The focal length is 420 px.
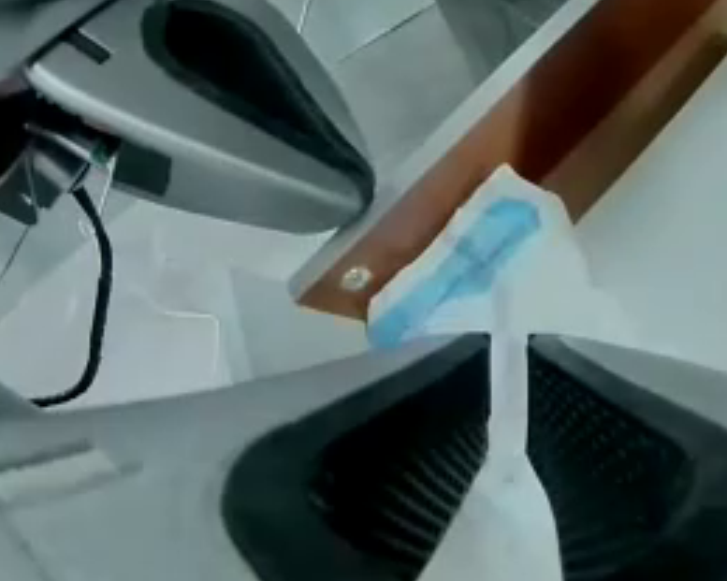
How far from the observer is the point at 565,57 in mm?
117

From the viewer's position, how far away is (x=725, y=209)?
101 mm

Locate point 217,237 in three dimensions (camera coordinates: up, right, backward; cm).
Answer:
(14.6, -44.9, -136.6)

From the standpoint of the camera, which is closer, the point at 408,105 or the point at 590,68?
the point at 590,68

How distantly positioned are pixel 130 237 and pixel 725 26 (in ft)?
6.461

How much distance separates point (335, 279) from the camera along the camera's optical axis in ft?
0.552

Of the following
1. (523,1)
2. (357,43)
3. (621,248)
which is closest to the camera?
(621,248)

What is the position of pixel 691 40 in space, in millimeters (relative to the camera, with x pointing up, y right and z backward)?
(96, 132, -117)

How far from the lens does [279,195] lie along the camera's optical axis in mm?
123

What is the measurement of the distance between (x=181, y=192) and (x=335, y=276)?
0.064 metres

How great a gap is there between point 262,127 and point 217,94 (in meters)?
0.016

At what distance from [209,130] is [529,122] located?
0.342 ft

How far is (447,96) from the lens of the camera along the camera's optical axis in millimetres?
941

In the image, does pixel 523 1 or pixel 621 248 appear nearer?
pixel 621 248

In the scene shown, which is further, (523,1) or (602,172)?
(523,1)

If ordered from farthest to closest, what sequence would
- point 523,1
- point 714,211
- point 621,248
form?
point 523,1, point 621,248, point 714,211

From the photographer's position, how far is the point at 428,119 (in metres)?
0.988

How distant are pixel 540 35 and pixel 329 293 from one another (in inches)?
4.88

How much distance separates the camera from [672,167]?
0.114 meters

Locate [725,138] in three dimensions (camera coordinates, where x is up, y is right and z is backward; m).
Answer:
(0.043, 0.118, -0.101)

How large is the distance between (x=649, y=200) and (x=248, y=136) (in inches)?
5.09

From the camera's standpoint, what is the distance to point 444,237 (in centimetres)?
15.7

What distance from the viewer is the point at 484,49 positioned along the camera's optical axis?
29.87 inches
